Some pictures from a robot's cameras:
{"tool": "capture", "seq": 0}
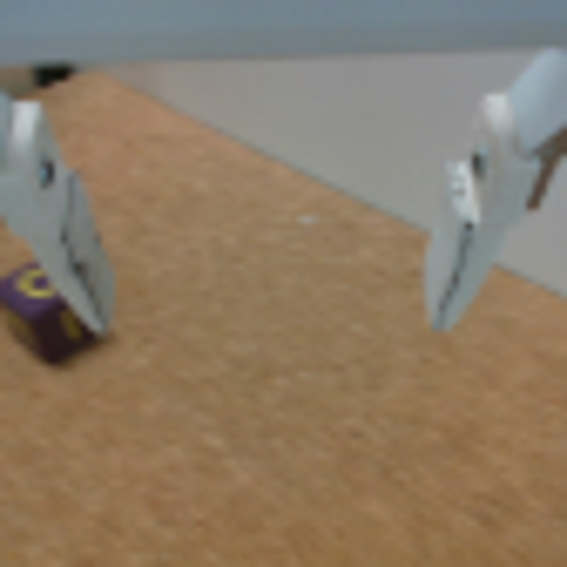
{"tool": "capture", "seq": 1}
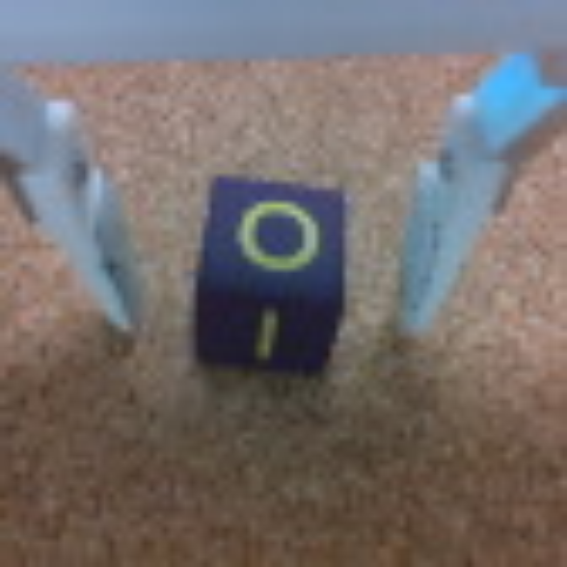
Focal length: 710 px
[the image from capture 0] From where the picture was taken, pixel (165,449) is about 31cm away.
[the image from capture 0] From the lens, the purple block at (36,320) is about 33cm away.
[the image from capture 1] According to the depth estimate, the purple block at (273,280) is 16cm from the camera.
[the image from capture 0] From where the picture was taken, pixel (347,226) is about 41cm away.
